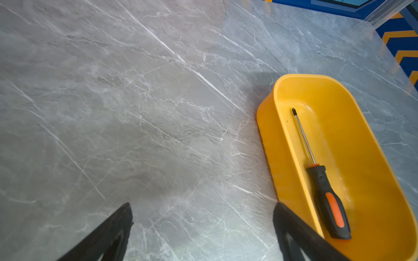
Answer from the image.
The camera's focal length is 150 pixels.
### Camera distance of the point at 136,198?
~0.179 m.

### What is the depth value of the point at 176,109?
~0.233 m.

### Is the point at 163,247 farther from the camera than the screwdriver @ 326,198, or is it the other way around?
The screwdriver @ 326,198.

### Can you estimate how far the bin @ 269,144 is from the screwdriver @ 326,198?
~0.109 m.

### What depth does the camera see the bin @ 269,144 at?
~0.227 m.

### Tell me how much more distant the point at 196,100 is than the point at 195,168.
~0.039 m.

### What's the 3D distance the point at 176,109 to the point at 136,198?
~0.128 m.

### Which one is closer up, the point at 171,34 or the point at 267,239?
The point at 267,239.

